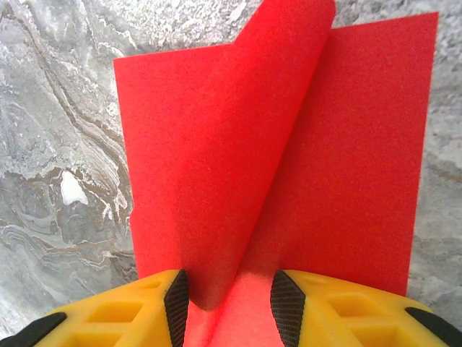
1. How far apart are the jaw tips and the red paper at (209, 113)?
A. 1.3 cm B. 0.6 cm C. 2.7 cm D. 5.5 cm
D.
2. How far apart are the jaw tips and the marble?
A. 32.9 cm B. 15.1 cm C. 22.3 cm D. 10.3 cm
D.
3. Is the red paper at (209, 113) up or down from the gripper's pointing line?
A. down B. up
B.
